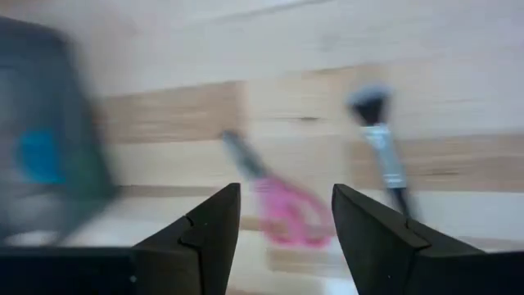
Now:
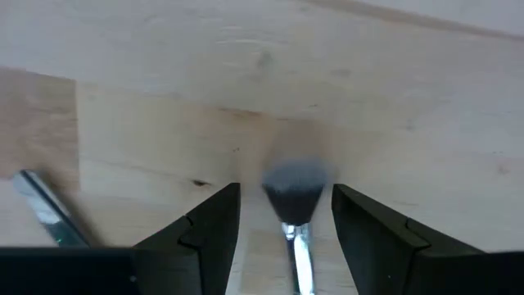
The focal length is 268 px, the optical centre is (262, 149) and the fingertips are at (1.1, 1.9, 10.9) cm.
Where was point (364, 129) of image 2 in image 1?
[406, 55]
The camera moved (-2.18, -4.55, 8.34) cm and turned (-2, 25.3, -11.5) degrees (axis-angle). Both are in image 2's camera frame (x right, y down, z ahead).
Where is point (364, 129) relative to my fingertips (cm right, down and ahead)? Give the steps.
Match in image 1: (406, 55)
Lens distortion: small
With the camera's turn undone = (406, 55) rotated by (2, -25.3, 11.5) degrees = (291, 73)
Shift in x = 291 - 364 = -73 px
Pixels from centre = 291 - 262 = 29 px
Depth = (focal length * move right - pixels from centre * move ahead) / shift = (268 * (-2.18) - 29 * 8.34) / (-73) = (-584.24 - 241.86) / (-73) = -826.1 / (-73) = 11.3 cm
Right of the camera = (x - centre x) * depth / focal length = (364 - 262) * 11.3 / 268 = 4.3 cm
Down from the camera = (y - centre y) * depth / focal length = (129 - 149) * 11.3 / 268 = -0.8 cm
From the fingertips = (right, down, depth) - fingertips = (4.3, -0.8, 11.3) - (1.1, 1.9, 10.9) = (3.2, -2.7, 0.4) cm
Between the fingers? no
